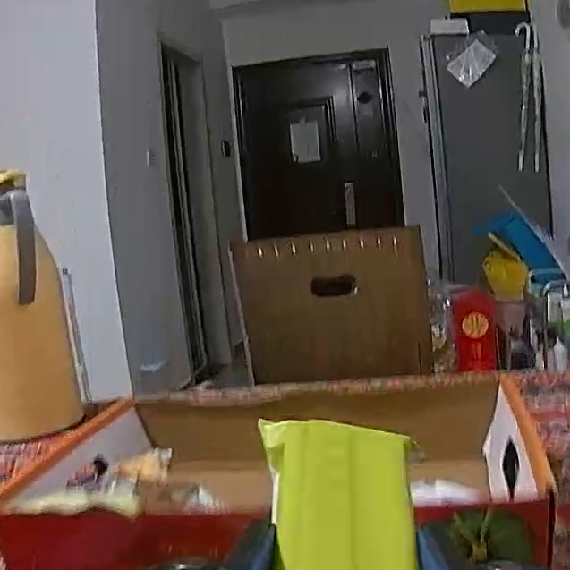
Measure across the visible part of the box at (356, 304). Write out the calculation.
True size: about 37.0 cm
Opposite edges: (243, 313), (428, 299)
Size in pixels = sqrt((428 - 243)^2 + (313 - 299)^2) = 186 px
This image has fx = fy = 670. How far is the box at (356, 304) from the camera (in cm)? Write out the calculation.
Distance from the camera = focal length * true size / size in pixels = 670 * 37.0 / 186 = 133.3 cm
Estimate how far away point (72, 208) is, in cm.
276.6
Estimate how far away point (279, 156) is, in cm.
474.4
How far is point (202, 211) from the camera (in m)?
4.14
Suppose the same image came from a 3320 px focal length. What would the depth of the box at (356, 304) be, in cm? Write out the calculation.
Distance from the camera = focal length * true size / size in pixels = 3320 * 37.0 / 186 = 660.4 cm
